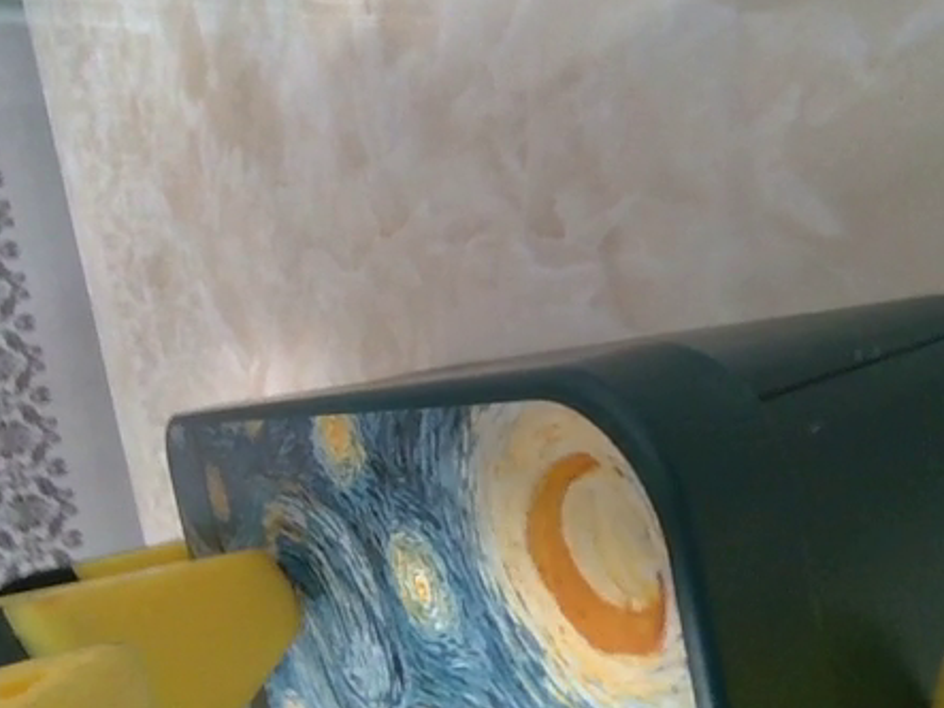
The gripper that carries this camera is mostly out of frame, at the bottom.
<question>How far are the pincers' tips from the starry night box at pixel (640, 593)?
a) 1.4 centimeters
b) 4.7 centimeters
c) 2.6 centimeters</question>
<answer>c</answer>
